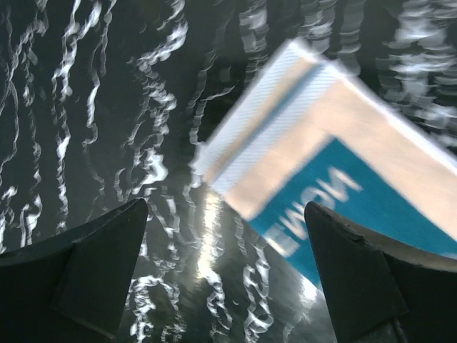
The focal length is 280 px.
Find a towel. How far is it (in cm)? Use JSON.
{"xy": [308, 135], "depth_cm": 27.0}
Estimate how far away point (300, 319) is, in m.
0.310
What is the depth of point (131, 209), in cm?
12.8
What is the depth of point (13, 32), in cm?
34.4
